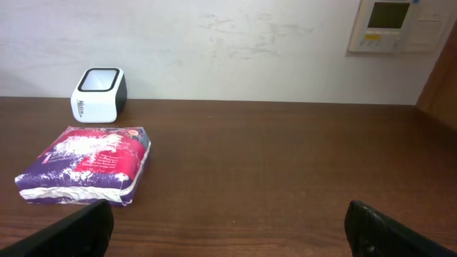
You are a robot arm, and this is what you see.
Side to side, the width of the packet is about 5.4 inches.
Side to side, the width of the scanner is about 4.4 inches.
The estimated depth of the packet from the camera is 11.2 inches.
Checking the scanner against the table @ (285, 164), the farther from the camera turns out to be the scanner.
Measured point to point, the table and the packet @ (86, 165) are 11.6 inches apart.
